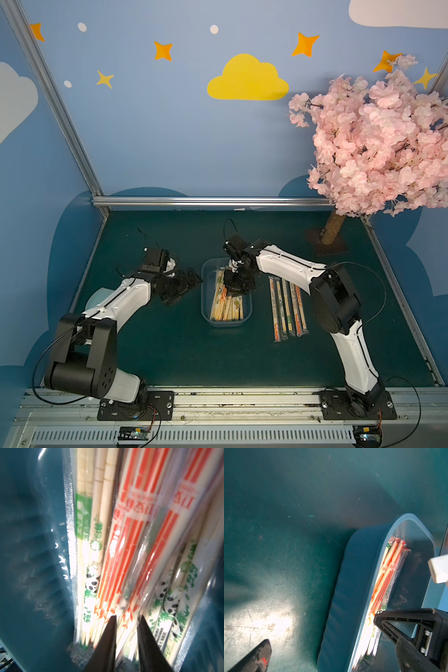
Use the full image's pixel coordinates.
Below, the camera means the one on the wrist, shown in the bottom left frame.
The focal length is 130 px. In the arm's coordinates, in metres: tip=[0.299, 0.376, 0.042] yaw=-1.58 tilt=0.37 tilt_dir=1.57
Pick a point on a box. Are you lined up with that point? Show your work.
Box: at (3, 545)
Where the gripper would land: (126, 620)
Error right in the picture ≈ -0.080 m
Error up in the picture ≈ 0.056 m
Picture right, in the arm's axes = (cos(yaw), sin(yaw)) = (cos(-1.58), sin(-1.58)) = (-0.009, -1.000)
Picture up, in the arm's axes = (-sin(yaw), cos(yaw)) = (1.000, -0.009)
Move = error right × picture right + error up × picture up = -0.080 × (-0.009, -1.000) + 0.056 × (1.000, -0.009) = (0.057, 0.079) m
Target = tip + move = (0.299, 0.376) + (0.057, 0.079) = (0.356, 0.455) m
Distance to move = √(0.057² + 0.079²) = 0.097 m
Lined up (within 0.02 m)? 0.097 ≥ 0.02, so no
